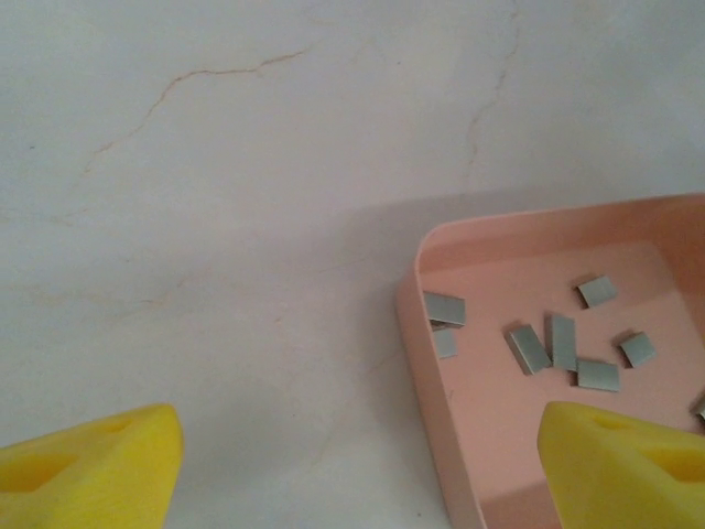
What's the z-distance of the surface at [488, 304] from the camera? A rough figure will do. Roughly 8in.
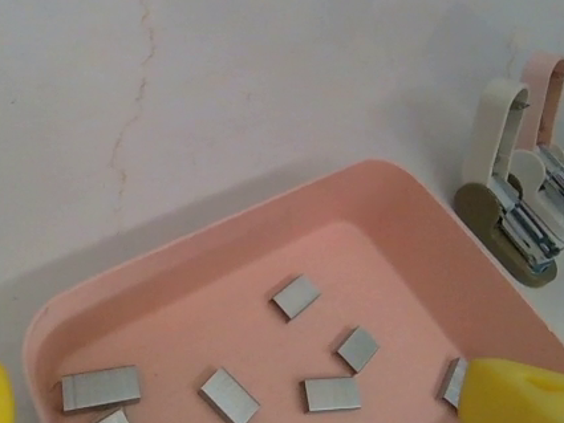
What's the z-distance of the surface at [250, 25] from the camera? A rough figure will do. Roughly 13in.
